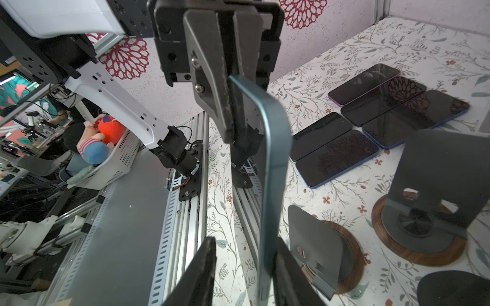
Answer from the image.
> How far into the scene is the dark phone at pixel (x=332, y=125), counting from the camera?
39.6 cm
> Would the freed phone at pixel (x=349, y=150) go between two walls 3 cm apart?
no
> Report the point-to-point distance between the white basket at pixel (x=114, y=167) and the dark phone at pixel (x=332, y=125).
80.1 cm
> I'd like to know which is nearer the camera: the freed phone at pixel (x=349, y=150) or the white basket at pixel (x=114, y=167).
the freed phone
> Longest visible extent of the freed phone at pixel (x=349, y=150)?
14.6 cm
